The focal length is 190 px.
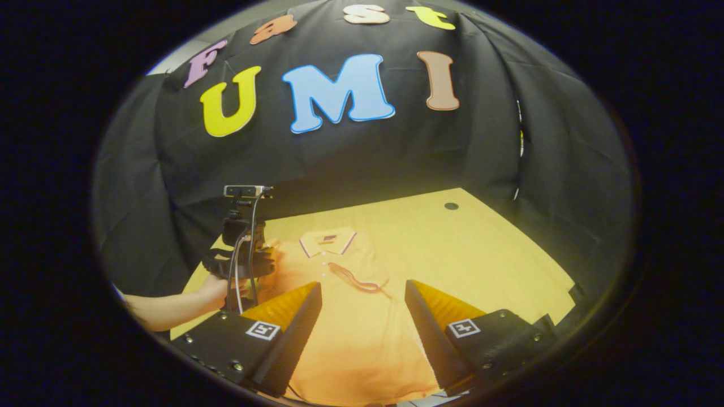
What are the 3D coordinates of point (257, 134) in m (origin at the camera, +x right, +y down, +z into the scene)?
(-0.365, -0.290, 0.504)

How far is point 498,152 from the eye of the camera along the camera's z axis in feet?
1.91

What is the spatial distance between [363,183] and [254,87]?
1.948 feet

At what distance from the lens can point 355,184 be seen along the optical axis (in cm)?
66.1

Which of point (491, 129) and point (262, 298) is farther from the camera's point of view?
point (491, 129)

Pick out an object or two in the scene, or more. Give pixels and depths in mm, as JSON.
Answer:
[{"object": "collar", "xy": [328, 242], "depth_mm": 521}, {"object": "shirt", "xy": [356, 334], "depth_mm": 256}]

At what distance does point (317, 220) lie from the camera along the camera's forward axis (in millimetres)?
658

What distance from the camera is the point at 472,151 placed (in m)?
0.62

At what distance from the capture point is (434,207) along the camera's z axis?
63.4 cm

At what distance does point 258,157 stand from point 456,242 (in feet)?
2.35

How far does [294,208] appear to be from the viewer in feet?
2.25

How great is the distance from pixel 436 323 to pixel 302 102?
25.56 inches

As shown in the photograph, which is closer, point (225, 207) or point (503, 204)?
point (225, 207)

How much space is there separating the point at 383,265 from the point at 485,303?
266 millimetres

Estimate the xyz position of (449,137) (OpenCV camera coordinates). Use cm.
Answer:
(33.2, -31.0, 58.9)

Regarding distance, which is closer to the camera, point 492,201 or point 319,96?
point 319,96

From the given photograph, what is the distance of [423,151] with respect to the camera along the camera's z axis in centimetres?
61.7

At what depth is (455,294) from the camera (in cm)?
30.3
